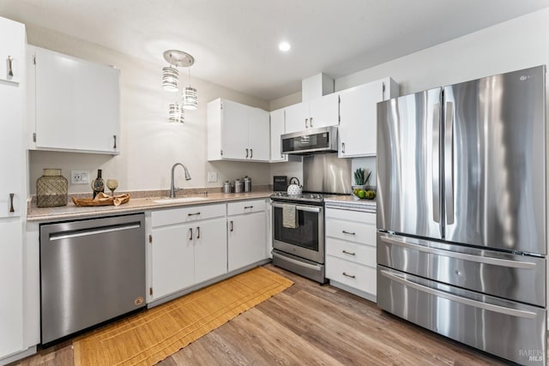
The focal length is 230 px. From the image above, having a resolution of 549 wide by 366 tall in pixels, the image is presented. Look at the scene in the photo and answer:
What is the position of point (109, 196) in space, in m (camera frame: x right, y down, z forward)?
(-1.43, 0.12, 2.03)

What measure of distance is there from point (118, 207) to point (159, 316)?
97cm

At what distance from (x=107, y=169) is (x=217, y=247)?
4.48 feet

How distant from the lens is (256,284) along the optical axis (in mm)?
2545

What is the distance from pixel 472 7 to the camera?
5.92 feet

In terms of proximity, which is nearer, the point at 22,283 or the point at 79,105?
the point at 22,283

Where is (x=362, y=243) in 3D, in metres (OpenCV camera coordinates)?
(0.82, 0.56, 2.19)

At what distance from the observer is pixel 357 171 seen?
9.18 feet

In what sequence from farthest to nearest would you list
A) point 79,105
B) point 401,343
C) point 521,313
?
point 79,105 → point 401,343 → point 521,313

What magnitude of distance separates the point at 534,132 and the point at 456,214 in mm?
618

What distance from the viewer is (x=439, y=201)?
5.41ft

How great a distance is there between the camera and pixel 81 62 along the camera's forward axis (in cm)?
197

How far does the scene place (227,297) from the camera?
7.45 ft

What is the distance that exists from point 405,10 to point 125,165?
9.59 feet

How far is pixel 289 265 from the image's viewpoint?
2.83 metres

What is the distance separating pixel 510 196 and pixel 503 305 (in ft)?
2.20

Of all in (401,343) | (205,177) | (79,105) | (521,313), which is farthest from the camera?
(205,177)

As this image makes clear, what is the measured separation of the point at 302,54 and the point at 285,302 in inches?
99.7

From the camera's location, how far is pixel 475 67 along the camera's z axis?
214 cm

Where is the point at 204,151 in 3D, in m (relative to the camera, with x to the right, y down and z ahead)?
(-0.95, -0.43, 3.19)

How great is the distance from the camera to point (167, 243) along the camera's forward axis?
212 cm

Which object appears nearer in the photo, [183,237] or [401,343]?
[401,343]

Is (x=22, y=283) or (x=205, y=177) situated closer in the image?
(x=22, y=283)
